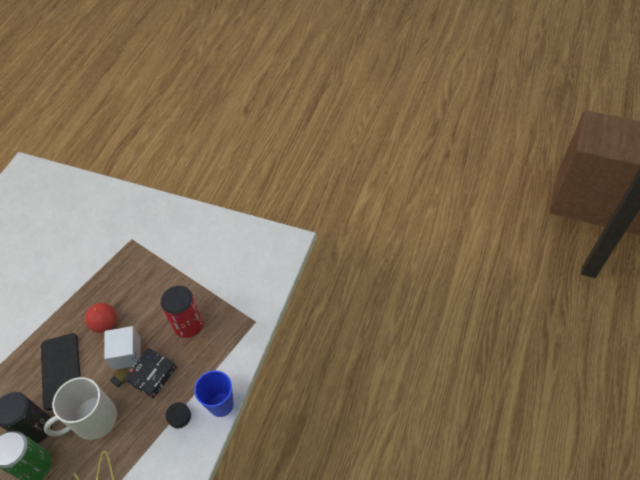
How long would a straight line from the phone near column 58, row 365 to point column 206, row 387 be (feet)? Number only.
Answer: 1.1
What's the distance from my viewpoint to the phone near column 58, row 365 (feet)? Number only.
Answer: 4.3
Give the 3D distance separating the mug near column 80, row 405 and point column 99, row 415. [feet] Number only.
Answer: 0.4
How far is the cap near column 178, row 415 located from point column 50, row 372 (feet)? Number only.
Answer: 1.0
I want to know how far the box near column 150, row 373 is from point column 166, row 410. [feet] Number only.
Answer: 0.3
